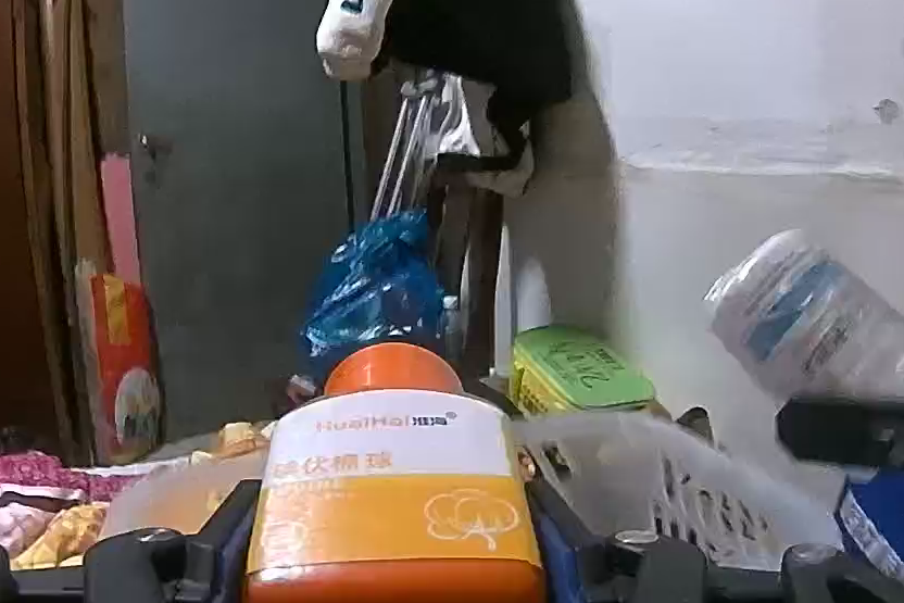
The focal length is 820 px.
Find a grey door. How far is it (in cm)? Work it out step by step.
Location: (230, 132)
Edge pixels: (127, 150), (344, 141)
Size in the image = sqrt((344 - 127)**2 + (150 - 141)**2) = 217 px
Actual size ~ 72.6 cm
Distance from the camera = focal length * actual size / size in the image = 820 * 72.6 / 217 = 274.3 cm
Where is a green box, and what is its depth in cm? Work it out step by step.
Location: (578, 376)
Edge pixels: (510, 371), (629, 366)
Size in the image = sqrt((629 - 510)**2 + (371 - 366)**2) = 119 px
Actual size ~ 19.8 cm
Distance from the camera = focal length * actual size / size in the image = 820 * 19.8 / 119 = 136.4 cm
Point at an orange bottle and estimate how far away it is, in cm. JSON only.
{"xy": [393, 555], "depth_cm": 11.7}
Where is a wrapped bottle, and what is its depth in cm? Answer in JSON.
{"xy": [817, 322], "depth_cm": 20.0}
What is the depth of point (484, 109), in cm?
138.8
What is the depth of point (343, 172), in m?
2.73
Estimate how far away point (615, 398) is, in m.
1.21
